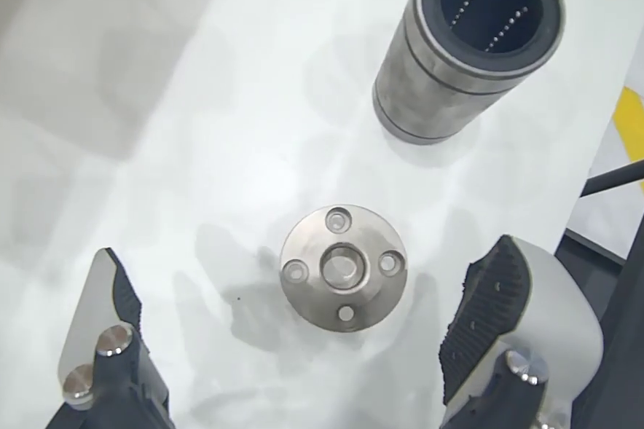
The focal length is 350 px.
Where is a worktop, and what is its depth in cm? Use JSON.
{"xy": [67, 154], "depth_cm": 18.3}
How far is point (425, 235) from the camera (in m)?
0.18
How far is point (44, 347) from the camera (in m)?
0.18
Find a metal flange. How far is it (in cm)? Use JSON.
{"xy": [343, 280], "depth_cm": 15.7}
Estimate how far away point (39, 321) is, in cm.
17.9
